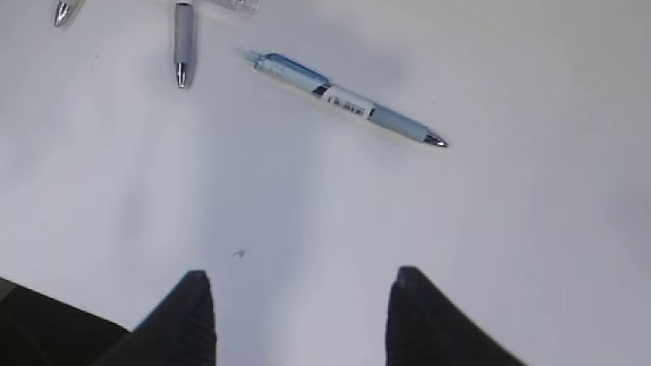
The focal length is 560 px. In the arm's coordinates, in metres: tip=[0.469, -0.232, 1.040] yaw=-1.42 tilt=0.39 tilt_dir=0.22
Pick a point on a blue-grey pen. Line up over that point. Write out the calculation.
Blue-grey pen: at (275, 65)
Going straight down, the gripper lands at: (299, 192)
Offset right in the image ~ -0.016 m
Offset up in the image ~ 0.084 m
Image right, in the arm's axes = (cos(yaw), sin(yaw)) = (cos(-1.42), sin(-1.42)) = (0.150, -0.989)
Image up, in the arm's axes = (-sin(yaw), cos(yaw)) = (0.989, 0.150)
Move = offset right * image right + offset up * image up = -0.016 * (0.150, -0.989) + 0.084 * (0.989, 0.150) = (0.081, 0.028) m
Target = tip + move = (0.469, -0.232) + (0.081, 0.028) = (0.550, -0.204) m
Distance to move = sqrt(0.081**2 + 0.028**2) = 0.086 m
Lined up to begin with (within 0.02 m)? 0.086 >= 0.02, so no
